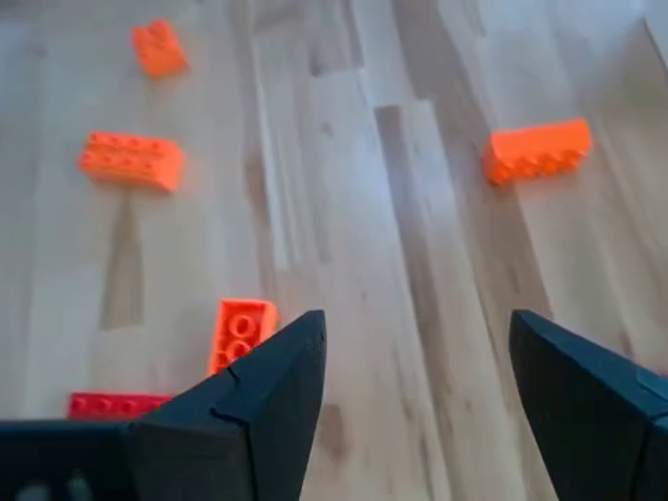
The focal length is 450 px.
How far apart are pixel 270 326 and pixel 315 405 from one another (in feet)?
0.657

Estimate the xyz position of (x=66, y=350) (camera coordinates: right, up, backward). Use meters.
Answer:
(-0.179, -0.067, -0.320)

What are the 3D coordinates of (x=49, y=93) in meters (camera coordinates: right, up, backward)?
(-0.231, 0.128, -0.390)

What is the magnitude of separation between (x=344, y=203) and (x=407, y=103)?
9.3cm

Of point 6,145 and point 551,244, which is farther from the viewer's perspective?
point 6,145

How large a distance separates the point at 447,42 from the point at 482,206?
0.464 feet

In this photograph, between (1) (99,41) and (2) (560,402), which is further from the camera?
(1) (99,41)

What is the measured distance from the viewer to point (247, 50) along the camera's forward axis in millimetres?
374

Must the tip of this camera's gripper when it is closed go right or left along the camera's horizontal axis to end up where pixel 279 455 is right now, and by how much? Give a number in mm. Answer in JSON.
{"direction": "left", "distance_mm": 30}

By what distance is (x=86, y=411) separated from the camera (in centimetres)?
28.5

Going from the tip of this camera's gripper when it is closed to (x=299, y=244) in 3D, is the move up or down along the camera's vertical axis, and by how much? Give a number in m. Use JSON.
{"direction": "up", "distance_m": 0.023}

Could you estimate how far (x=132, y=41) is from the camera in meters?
0.369

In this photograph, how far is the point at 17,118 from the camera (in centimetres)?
38.6

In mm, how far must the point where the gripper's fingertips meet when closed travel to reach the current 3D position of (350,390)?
189

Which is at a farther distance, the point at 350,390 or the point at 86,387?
the point at 86,387

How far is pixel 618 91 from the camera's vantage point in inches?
12.33

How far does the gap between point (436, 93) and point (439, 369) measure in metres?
0.202

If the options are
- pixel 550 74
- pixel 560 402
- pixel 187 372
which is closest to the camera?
pixel 560 402

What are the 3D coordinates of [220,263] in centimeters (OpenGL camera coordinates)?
(-7.7, -0.9, -32.1)

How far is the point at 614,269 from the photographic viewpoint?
27.8 centimetres

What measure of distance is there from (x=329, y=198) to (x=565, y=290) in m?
0.172

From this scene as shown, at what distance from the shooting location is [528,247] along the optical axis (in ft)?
0.956

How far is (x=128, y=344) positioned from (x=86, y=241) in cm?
8.6

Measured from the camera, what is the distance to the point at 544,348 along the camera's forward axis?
8.2cm

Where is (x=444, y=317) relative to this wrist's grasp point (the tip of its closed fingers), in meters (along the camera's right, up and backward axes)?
(0.050, -0.025, -0.179)

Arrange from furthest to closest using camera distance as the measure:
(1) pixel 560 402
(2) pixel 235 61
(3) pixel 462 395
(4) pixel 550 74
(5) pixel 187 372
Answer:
(2) pixel 235 61 → (4) pixel 550 74 → (5) pixel 187 372 → (3) pixel 462 395 → (1) pixel 560 402

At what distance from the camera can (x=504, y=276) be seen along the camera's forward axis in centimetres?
28.8
